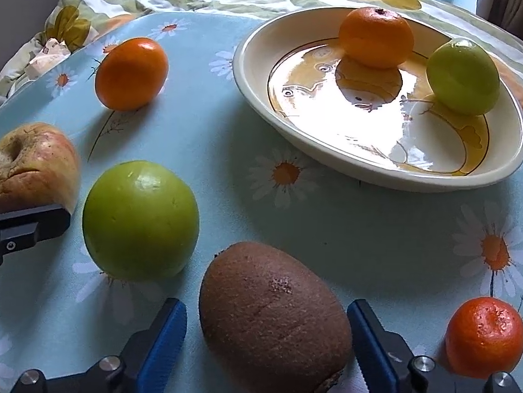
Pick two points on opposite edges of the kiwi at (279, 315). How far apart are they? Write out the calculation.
Physical span ≈ 4.5 cm
Edges: (225, 370), (318, 277)
Apparent span = √((318 − 225)² + (370 − 277)²) = 132 px
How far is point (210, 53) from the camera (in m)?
0.23
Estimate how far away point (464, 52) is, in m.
0.13
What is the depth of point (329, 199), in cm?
15.0
